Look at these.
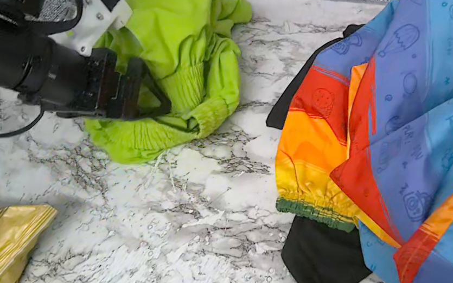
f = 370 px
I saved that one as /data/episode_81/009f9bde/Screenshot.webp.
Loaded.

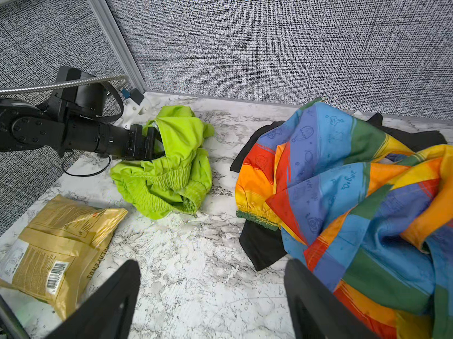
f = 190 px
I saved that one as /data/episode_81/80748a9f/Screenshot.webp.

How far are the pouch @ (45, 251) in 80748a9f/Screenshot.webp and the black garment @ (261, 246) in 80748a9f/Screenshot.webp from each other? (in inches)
It comes to 15.5 in.
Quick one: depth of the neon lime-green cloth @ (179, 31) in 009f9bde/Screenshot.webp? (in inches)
It's about 18.2 in away.
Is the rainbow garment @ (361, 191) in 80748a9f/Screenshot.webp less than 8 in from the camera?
No.
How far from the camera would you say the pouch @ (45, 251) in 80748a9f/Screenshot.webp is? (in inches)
About 13.0 in.
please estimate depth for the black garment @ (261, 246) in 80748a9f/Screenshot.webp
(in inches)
The camera is 13.9 in from the black garment @ (261, 246) in 80748a9f/Screenshot.webp.
